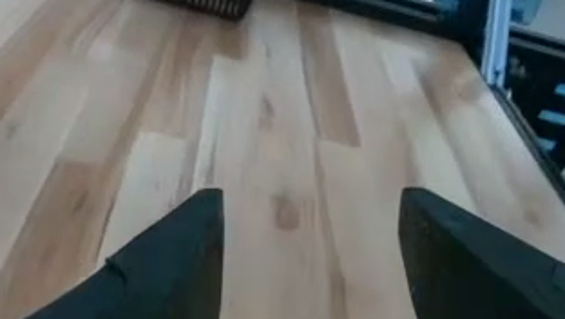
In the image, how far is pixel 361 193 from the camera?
44.6cm

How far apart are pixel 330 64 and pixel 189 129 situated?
8.72 inches

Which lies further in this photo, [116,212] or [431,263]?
[116,212]

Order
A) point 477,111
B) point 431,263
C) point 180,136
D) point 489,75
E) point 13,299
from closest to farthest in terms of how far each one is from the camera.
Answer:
1. point 431,263
2. point 13,299
3. point 180,136
4. point 477,111
5. point 489,75

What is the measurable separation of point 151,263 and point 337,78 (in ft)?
1.735

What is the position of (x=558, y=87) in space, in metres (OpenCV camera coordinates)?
(0.388, -0.101, 0.827)

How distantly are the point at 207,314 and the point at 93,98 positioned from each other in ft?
1.260

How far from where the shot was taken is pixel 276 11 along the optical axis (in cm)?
68.9

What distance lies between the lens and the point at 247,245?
1.202ft

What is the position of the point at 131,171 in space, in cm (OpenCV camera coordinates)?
(-10.0, 0.7, 38.8)

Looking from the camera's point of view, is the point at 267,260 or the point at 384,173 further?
the point at 384,173

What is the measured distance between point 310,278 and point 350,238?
53mm

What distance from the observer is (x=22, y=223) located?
1.071 ft

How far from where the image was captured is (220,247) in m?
0.093

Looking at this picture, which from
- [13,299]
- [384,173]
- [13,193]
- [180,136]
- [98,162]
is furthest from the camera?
[384,173]

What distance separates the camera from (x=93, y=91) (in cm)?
44.7

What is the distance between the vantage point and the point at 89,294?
0.067 meters

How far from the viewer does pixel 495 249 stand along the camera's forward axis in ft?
0.266

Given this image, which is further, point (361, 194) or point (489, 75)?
point (489, 75)

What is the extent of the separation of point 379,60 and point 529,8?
206.1cm

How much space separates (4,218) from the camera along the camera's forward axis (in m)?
0.326

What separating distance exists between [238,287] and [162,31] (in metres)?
0.309

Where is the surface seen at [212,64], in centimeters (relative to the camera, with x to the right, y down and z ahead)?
(-6.5, -8.8, 53.9)
